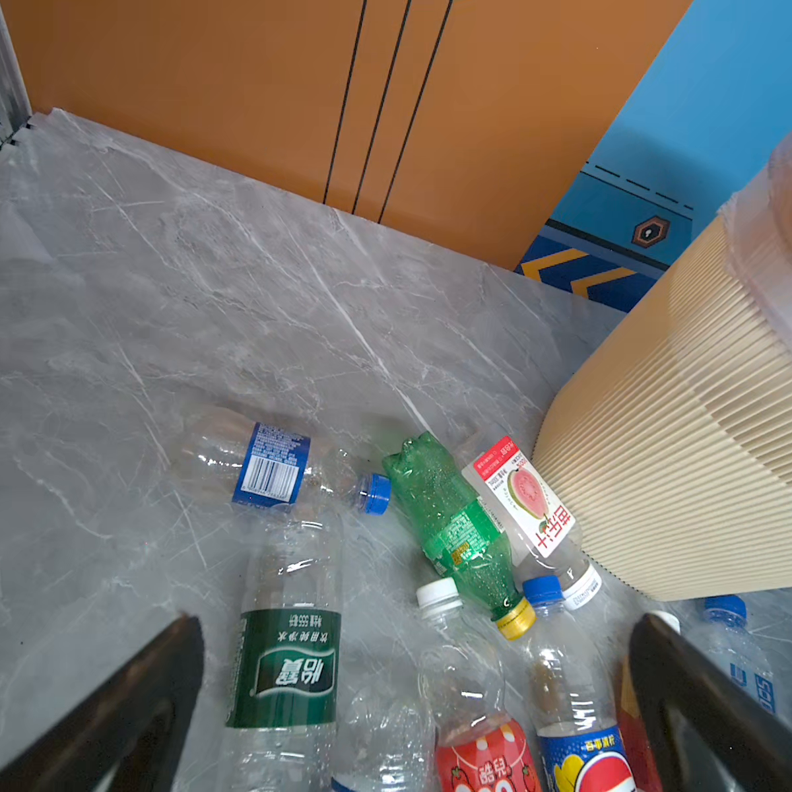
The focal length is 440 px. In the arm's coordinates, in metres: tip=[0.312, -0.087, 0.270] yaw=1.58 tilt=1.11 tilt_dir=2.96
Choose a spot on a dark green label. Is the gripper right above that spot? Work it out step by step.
Dark green label: at (288, 659)
Where the gripper would land: (288, 693)
Offset right in the picture: about -0.003 m
Offset up in the picture: about 0.016 m
Picture right, in the arm's axes = (cos(yaw), sin(yaw)) = (cos(1.58), sin(1.58)) = (-0.009, 1.000)
Picture up, in the arm's axes = (-sin(yaw), cos(yaw)) = (-1.000, -0.009)
Move = offset right * picture right + offset up * picture up = -0.003 * (-0.009, 1.000) + 0.016 * (-1.000, -0.009) = (-0.016, -0.003) m
Goal = tip + move = (0.312, -0.087) + (-0.016, -0.003) = (0.296, -0.090) m
Distance to move = sqrt((-0.016)^2 + (-0.003)^2) = 0.016 m
Lined up (within 0.02 m)? 0.016 < 0.02, so yes
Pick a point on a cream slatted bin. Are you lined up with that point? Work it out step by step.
Cream slatted bin: at (692, 446)
Where the gripper would land: (288, 693)
Offset right in the picture: about 0.228 m
Offset up in the picture: about 0.125 m
Picture right, in the arm's axes = (cos(yaw), sin(yaw)) = (cos(1.58), sin(1.58)) = (-0.009, 1.000)
Picture up, in the arm's axes = (-sin(yaw), cos(yaw)) = (-1.000, -0.009)
Move = offset right * picture right + offset up * picture up = 0.228 * (-0.009, 1.000) + 0.125 * (-1.000, -0.009) = (-0.127, 0.227) m
Goal = tip + move = (0.312, -0.087) + (-0.127, 0.227) = (0.185, 0.140) m
Distance to move = sqrt((-0.127)^2 + 0.227^2) = 0.260 m
Lined up (within 0.02 m)? 0.260 >= 0.02, so no
